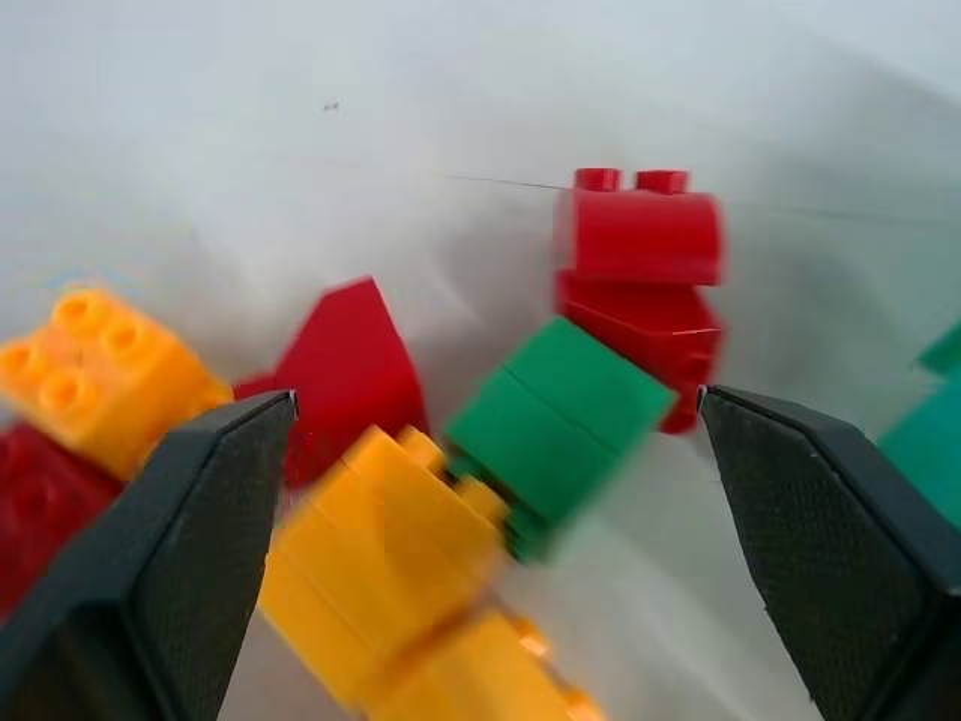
How long is the green block located at (572, 371) at its longest point? Report lengths in cm. 3.0 cm.
How far does the camera sit from the green block located at (572, 371)? Report lengths in cm. 11.9 cm.
